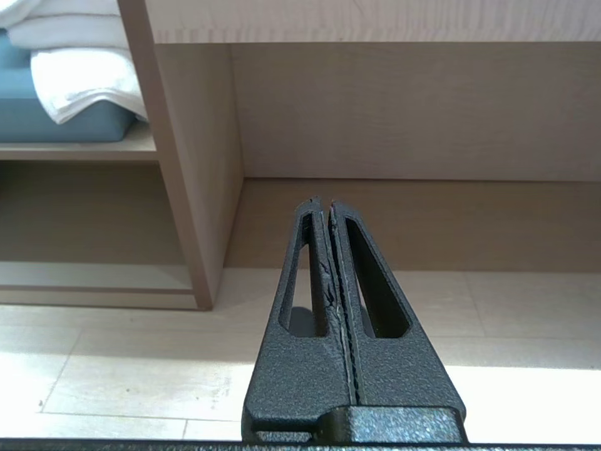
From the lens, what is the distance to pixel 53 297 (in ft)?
3.03

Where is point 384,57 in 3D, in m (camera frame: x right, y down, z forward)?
(0.220, -0.439, 1.057)

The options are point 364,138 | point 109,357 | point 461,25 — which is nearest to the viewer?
point 461,25

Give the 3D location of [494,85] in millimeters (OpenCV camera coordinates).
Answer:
(524, -378, 1089)

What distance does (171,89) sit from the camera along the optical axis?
620 mm

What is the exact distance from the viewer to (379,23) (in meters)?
0.52

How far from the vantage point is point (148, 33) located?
1.757ft

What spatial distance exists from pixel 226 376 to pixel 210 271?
0.22 metres

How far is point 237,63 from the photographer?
42.52 inches

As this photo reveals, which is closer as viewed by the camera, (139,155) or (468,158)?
(139,155)

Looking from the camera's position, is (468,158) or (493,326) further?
(468,158)

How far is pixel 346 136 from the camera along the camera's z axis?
47.58 inches

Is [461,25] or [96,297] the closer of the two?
[461,25]

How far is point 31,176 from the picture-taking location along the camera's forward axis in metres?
1.20

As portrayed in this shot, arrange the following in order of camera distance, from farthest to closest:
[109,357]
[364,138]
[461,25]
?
[364,138] > [109,357] > [461,25]

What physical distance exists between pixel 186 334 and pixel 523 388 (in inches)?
27.73

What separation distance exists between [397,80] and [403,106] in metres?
0.08

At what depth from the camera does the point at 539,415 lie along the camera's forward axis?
0.75m

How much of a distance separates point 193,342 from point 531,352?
28.40 inches

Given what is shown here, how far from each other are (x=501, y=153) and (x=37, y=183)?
138.7 cm

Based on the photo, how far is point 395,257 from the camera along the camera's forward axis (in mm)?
1051

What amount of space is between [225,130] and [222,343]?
0.51m

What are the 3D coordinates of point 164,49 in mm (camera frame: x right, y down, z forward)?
(-199, -258, 587)
